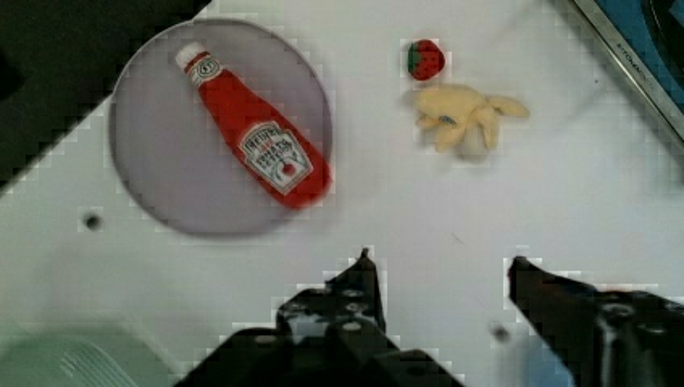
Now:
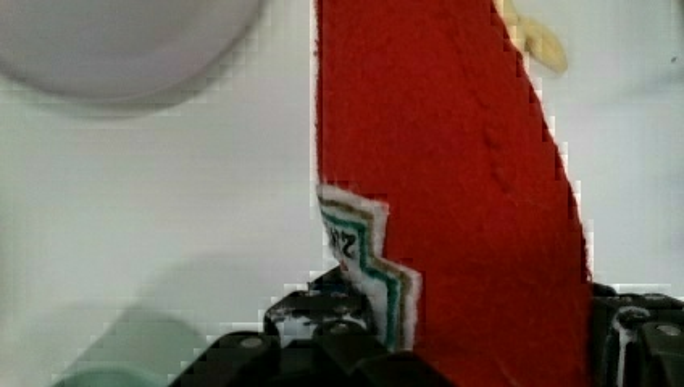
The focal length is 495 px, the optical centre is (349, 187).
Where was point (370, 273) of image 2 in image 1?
moved
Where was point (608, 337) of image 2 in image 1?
on the gripper
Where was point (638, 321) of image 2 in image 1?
on the gripper
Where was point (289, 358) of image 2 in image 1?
on the gripper
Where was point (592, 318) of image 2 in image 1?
on the gripper
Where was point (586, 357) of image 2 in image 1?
on the gripper
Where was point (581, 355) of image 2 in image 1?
on the gripper
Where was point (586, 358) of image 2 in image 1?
on the gripper
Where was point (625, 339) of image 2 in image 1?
on the gripper
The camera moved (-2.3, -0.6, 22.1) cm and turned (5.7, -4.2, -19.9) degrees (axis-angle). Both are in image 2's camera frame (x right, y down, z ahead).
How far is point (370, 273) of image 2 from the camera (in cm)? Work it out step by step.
Same point in image 1: it moved, so can't triangulate
Depth ≈ 13.1 cm
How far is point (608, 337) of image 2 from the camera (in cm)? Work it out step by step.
Same point in image 1: it moves with the camera, so can't triangulate
Depth ≈ 12.3 cm
